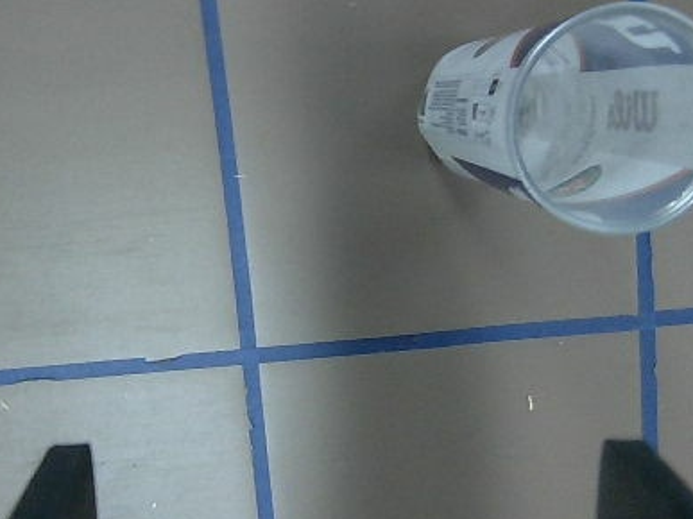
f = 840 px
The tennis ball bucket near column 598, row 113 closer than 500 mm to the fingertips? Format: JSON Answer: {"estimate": true}
